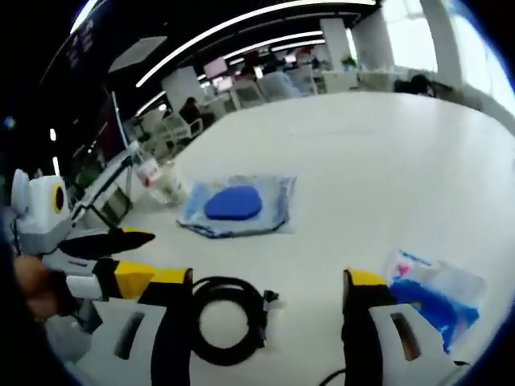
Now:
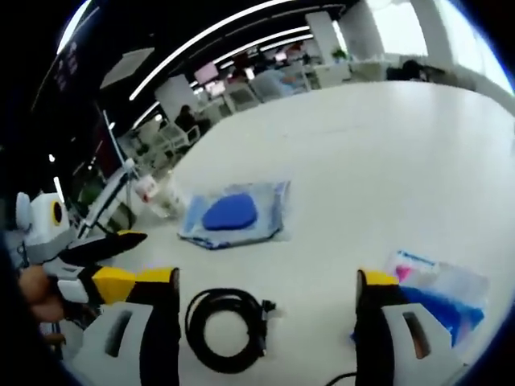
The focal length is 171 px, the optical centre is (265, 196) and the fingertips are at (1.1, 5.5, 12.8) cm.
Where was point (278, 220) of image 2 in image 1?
[284, 212]
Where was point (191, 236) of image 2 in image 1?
[191, 223]
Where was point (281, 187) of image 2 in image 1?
[287, 181]
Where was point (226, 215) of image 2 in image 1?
[229, 206]
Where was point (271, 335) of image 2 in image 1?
[271, 326]
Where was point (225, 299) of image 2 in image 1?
[226, 288]
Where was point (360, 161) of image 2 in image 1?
[364, 165]
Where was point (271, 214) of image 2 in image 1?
[277, 206]
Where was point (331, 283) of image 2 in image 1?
[332, 277]
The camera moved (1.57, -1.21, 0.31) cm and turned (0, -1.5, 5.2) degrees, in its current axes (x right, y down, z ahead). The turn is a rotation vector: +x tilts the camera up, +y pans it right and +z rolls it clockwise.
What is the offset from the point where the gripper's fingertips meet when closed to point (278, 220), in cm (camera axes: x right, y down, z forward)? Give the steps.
Match in image 1: (284, 212)
Lens distortion: small
Without the rotation = (284, 212) rotated by (0, 1.5, -5.2) degrees = (290, 210)
Shift in x = 290 - 278 = 12 px
Pixels from centre = 290 - 265 = 25 px
Depth = (focal length * move right - pixels from centre * move ahead) / shift = (171 * 1.57 - 25 * 0.31) / 12 = (268.47 - 7.75) / 12 = 260.72 / 12 = 21.7 cm
Right of the camera = (x - centre x) * depth / focal length = (278 - 265) * 21.7 / 171 = 1.6 cm
Down from the camera = (y - centre y) * depth / focal length = (220 - 196) * 21.7 / 171 = 3.0 cm
Offset = (right, down, depth) - fingertips = (1.6, 3.0, 21.7) - (1.1, 5.5, 12.8) = (0.5, -2.5, 8.9) cm
Is that point where the fingertips would close? no
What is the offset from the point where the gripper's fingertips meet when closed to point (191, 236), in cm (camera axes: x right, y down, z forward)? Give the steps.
Match in image 1: (191, 223)
Lens distortion: small
Without the rotation = (191, 223) rotated by (0, 1.5, -5.2) degrees = (199, 229)
Shift in x = 199 - 191 = 8 px, too small to triangulate
Depth by eye: about 28.4 cm
Right of the camera: about -13.6 cm
Down from the camera: about 7.3 cm
Offset = (right, down, depth) - fingertips = (-13.6, 7.3, 28.4) - (1.1, 5.5, 12.8) = (-14.7, 1.8, 15.6) cm
Is that point where the fingertips would close? no
